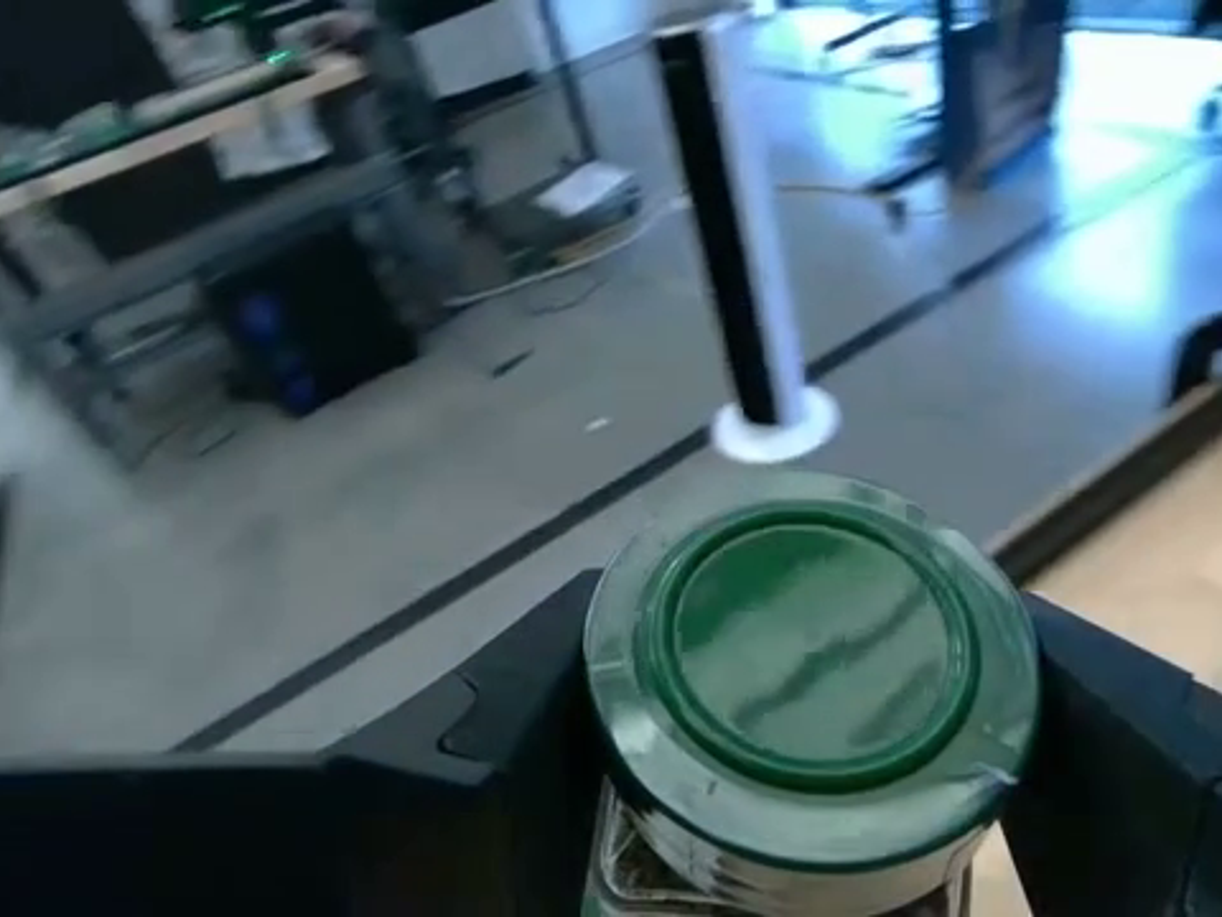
estimated depth of the green lid: 8 centimeters
grip width for the green lid: 4 centimeters
